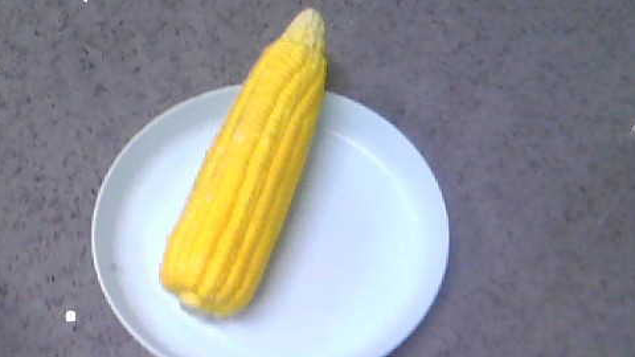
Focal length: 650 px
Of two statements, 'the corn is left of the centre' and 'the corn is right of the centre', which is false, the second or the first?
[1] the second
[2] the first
[1]
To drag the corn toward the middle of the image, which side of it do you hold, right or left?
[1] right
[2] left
[1]
